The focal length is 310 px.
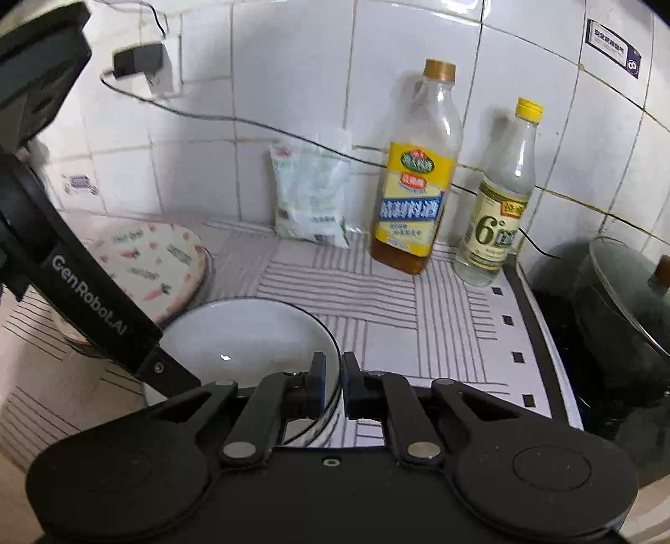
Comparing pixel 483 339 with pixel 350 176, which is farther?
pixel 350 176

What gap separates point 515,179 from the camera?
0.298m

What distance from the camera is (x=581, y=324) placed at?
1.012 ft

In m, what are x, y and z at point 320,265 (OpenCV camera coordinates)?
(-0.014, -0.032, 0.401)

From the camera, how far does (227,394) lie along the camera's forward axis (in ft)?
0.269

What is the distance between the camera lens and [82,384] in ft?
0.781

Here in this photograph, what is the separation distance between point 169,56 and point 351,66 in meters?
0.254

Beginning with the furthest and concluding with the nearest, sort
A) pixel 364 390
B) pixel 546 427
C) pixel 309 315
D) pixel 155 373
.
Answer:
pixel 309 315, pixel 155 373, pixel 364 390, pixel 546 427

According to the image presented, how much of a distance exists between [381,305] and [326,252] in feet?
0.376

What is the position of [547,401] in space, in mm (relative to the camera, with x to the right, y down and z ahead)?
(235, 121, 264)

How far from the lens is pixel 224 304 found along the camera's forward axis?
19.6 cm

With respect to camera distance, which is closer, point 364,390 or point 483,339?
point 364,390

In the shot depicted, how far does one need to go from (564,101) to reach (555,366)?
35.5cm

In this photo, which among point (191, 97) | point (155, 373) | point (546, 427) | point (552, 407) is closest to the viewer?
point (546, 427)

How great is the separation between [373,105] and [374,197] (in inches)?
5.32

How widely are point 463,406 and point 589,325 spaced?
0.366m

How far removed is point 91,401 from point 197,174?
359mm

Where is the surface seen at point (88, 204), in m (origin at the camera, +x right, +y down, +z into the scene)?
(-0.498, -0.175, 0.482)

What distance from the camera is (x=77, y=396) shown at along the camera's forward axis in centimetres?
22.7

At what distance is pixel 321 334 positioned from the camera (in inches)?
7.07

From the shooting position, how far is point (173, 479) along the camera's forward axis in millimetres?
44

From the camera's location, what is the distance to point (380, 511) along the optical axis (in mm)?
42

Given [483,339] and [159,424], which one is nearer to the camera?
[159,424]
